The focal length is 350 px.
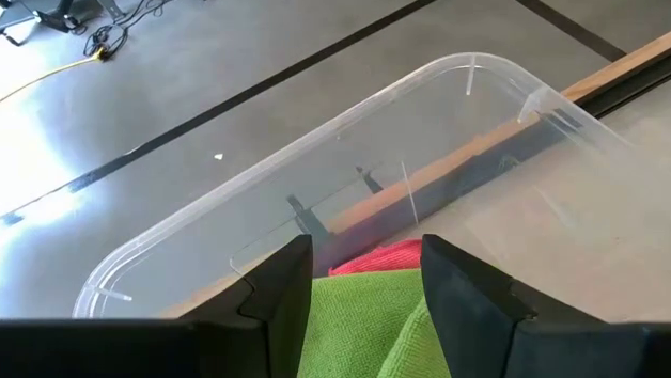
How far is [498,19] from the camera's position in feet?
5.448

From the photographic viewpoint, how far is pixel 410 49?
1688mm

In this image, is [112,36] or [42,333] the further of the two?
[112,36]

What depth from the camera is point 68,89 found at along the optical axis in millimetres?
2224

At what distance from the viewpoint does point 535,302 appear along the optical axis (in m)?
0.064

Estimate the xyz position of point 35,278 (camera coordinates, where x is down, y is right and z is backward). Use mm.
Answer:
(408, -1368, -1573)

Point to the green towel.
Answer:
(358,328)

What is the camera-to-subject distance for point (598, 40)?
1468mm

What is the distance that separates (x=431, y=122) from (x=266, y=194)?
109 mm

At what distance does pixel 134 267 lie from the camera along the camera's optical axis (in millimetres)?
180

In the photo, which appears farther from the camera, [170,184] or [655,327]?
[170,184]

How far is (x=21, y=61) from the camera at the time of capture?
8.353ft

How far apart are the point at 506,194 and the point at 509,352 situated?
0.267 m

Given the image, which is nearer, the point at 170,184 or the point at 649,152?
the point at 649,152

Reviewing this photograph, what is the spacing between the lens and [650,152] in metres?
0.288

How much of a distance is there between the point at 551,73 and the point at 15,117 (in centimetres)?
306.9

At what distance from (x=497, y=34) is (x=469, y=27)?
0.140 metres

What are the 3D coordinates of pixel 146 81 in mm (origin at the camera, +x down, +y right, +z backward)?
(-637, -1120, -2056)
